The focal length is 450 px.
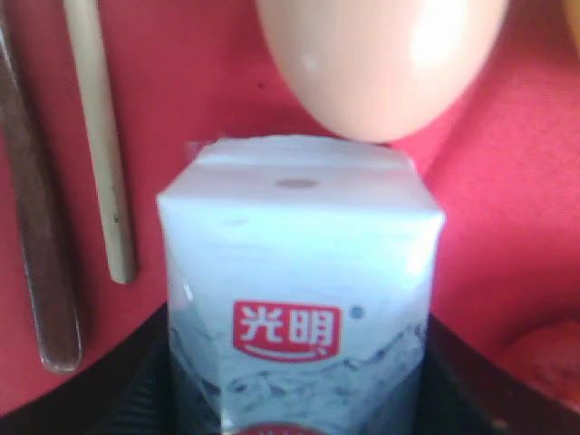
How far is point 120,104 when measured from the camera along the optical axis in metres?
0.115

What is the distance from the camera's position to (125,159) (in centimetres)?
12.0

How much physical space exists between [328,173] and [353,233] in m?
0.018

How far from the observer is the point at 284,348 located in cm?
7.2

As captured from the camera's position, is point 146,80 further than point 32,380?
No

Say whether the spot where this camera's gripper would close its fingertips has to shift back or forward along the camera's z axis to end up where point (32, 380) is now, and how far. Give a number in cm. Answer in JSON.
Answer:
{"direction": "forward", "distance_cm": 3.4}

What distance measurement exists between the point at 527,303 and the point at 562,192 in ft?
0.100

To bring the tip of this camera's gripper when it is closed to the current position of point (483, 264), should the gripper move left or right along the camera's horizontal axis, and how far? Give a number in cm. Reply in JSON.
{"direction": "right", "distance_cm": 4.8}

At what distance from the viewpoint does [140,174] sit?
12.1 centimetres

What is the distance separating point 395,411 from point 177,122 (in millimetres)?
82

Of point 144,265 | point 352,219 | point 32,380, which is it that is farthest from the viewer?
point 32,380

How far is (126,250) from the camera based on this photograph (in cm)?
12.6

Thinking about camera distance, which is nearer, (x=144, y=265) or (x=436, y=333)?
(x=436, y=333)

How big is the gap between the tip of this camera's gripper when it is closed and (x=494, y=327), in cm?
5.4

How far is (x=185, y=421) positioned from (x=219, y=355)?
24mm

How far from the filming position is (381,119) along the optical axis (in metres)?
0.078

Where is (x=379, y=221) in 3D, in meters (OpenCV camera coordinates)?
(0.014, 0.003, 0.069)

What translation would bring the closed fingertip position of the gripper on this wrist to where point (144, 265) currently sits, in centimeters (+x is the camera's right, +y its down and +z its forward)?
(-4.3, -1.5, 1.1)

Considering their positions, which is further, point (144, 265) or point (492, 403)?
point (144, 265)

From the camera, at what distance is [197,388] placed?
0.079 m

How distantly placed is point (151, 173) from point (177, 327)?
53mm

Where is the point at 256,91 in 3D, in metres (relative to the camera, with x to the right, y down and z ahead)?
(-0.008, -0.026, 0.108)

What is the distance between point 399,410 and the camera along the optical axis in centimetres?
8.1

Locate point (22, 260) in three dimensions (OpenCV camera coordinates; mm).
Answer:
(-80, 18, 136)

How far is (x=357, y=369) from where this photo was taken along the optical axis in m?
0.073

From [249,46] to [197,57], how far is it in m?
0.013

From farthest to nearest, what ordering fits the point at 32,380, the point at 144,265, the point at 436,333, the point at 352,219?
the point at 32,380
the point at 144,265
the point at 436,333
the point at 352,219
